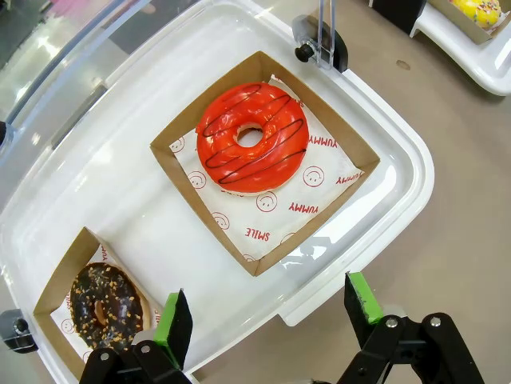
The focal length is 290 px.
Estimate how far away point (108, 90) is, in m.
0.276
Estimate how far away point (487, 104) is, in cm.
22.6
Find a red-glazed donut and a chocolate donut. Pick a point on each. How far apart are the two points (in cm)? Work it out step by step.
Red-glazed donut: pixel (258, 168), depth ~ 21.5 cm
Chocolate donut: pixel (108, 308), depth ~ 21.4 cm
Gap in the image plane ~ 17.3 cm
Depth gap = 21.5 - 21.4 = 0.1 cm
Distance = sqrt(gap in the image plane**2 + depth gap**2) = sqrt(17.3**2 + 0.1**2) = 17.3 cm
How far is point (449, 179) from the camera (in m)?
0.225
